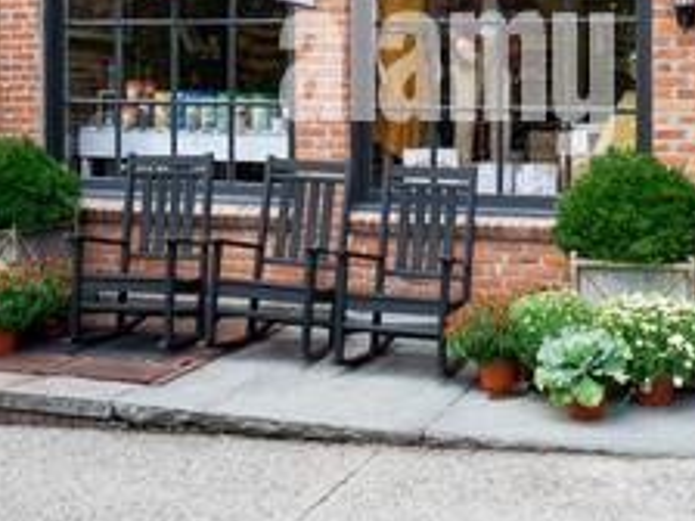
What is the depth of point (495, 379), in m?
6.953
